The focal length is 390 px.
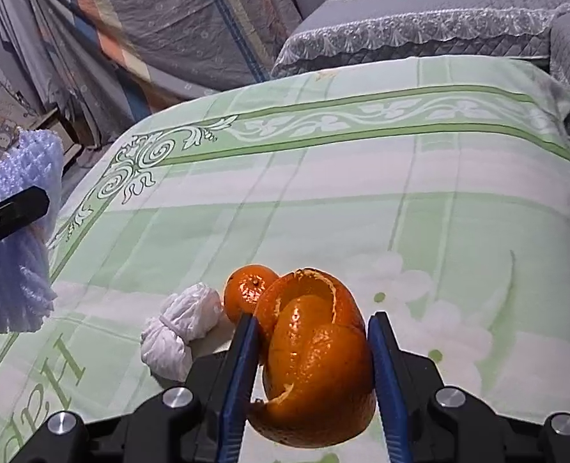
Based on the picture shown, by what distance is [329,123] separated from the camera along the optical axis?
469 millimetres

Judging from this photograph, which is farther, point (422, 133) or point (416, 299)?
point (422, 133)

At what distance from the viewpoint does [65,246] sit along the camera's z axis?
0.523 m

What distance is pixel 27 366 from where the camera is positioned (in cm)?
36.6

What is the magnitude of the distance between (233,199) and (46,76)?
2930 mm

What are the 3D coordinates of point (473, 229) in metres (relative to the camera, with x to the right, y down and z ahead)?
(0.144, -0.001, 0.276)

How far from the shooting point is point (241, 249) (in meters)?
0.372

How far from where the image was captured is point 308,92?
0.544m

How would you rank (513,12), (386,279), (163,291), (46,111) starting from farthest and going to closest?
(46,111) → (513,12) → (163,291) → (386,279)

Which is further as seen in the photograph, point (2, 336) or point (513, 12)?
point (513, 12)

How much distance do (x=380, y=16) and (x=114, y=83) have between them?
72.32 inches

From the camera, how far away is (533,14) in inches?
35.14

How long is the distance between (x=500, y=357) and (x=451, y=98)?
314mm

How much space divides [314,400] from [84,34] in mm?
2679

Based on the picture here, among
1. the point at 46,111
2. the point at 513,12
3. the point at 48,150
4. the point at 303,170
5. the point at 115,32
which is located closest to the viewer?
the point at 48,150

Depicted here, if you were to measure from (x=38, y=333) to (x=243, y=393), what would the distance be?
1.430 ft

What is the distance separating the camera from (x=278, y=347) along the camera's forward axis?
113mm

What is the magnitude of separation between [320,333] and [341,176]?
29.2cm

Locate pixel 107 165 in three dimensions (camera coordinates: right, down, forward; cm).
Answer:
(-32.5, -11.9, 65.9)

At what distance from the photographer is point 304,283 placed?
0.433 ft

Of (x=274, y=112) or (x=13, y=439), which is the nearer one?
(x=13, y=439)

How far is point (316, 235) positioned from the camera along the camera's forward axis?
344 millimetres

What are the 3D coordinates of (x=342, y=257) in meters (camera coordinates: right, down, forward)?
(0.046, 0.021, 0.314)
